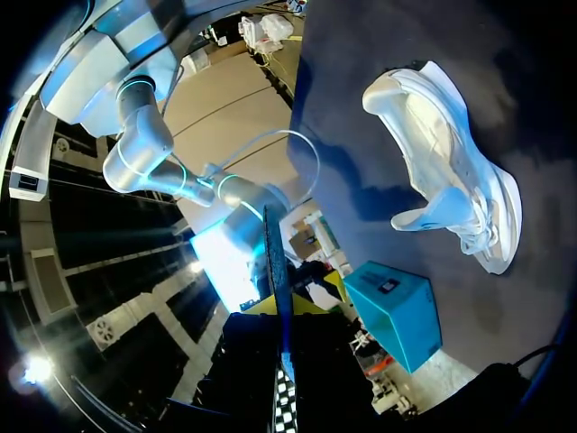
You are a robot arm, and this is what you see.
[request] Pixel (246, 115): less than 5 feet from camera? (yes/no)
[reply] no
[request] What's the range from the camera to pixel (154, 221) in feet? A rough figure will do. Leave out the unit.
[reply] 16
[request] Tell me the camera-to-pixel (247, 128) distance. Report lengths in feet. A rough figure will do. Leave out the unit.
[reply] 7
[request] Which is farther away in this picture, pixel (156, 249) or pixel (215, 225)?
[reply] pixel (156, 249)
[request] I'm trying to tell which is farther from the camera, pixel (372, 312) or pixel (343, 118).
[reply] pixel (372, 312)
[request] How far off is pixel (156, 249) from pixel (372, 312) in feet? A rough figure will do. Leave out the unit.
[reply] 18
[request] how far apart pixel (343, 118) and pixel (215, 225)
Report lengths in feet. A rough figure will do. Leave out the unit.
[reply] 5
